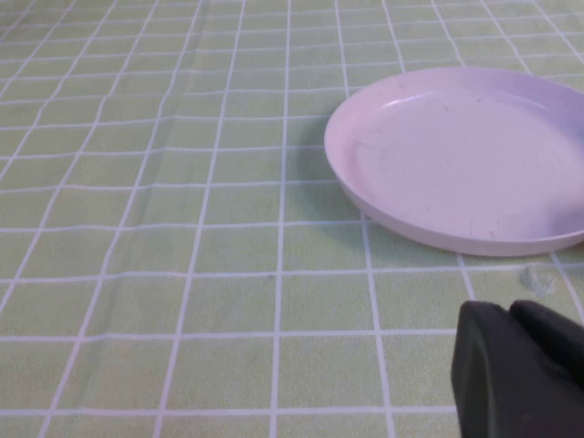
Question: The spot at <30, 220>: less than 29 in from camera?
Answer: yep

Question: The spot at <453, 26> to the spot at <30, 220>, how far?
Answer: approx. 15.9 in

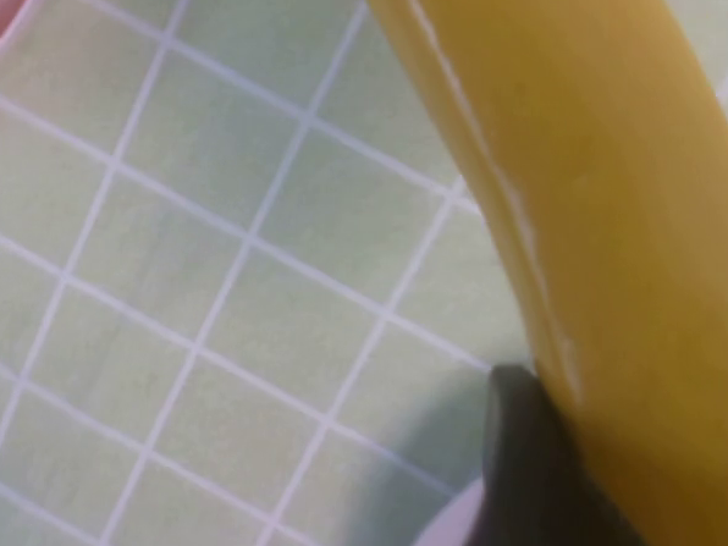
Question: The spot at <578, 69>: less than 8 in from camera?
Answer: yep

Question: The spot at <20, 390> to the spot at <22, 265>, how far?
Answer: approx. 1.6 in

